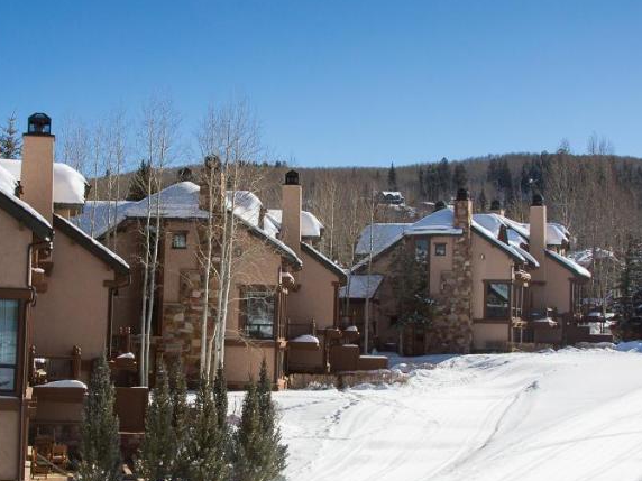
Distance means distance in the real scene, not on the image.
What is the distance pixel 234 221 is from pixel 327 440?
27.1 ft

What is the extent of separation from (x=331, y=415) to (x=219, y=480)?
8892 mm

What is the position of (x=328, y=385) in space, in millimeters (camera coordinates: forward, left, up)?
(34532, -242, -5408)

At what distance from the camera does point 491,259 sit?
4855 centimetres

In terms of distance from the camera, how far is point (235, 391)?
32588 millimetres

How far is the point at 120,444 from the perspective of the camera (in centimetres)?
2004

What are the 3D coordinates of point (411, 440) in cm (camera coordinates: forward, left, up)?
(2566, -246, -551)

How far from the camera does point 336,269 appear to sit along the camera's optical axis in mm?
39116

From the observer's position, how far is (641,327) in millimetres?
55484

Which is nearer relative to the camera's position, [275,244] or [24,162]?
[24,162]

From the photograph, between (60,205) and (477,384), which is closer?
(60,205)

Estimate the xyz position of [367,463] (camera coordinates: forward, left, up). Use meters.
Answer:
(23.04, -1.14, -5.56)

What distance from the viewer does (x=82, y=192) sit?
1216 inches

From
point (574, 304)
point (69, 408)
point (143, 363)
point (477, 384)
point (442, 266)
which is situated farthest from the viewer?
point (574, 304)

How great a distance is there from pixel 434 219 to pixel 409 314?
5.53 metres

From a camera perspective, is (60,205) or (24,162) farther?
(60,205)

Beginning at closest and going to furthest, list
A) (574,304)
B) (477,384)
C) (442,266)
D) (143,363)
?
(143,363)
(477,384)
(442,266)
(574,304)

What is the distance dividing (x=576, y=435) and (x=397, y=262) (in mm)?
24783

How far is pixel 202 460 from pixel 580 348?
32.9 metres

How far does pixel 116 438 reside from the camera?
743 inches

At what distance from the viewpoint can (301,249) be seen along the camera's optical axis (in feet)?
126

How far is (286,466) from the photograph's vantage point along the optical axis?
2209 cm

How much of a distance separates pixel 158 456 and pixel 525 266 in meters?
37.6
